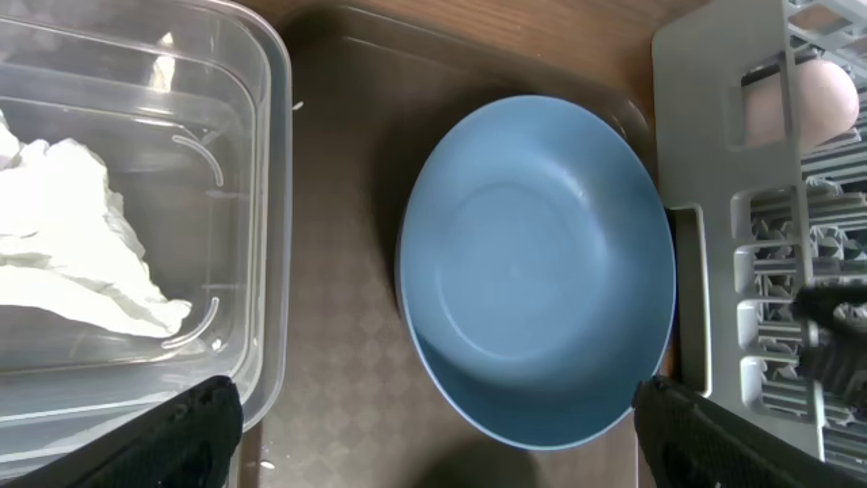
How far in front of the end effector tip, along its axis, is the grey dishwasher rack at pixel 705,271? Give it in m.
That'd be 0.225 m.

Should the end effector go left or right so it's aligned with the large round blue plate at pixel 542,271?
Looks like right.

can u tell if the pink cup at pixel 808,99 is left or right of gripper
Right, I think.

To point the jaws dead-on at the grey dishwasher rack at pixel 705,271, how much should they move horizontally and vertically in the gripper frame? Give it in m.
The gripper should go 0.207 m right and 0.096 m down.

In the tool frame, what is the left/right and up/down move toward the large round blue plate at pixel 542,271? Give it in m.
Shift 0.072 m right and 0.078 m down.

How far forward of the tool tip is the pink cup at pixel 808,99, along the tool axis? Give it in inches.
9.8 in more.

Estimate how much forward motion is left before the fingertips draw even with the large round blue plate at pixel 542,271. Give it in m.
0.194 m or so.

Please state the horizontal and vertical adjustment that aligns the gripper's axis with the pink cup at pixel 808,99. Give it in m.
In the gripper's frame, pointing the fingers straight at the pink cup at pixel 808,99 calls for a shift of 0.260 m right and 0.029 m up.

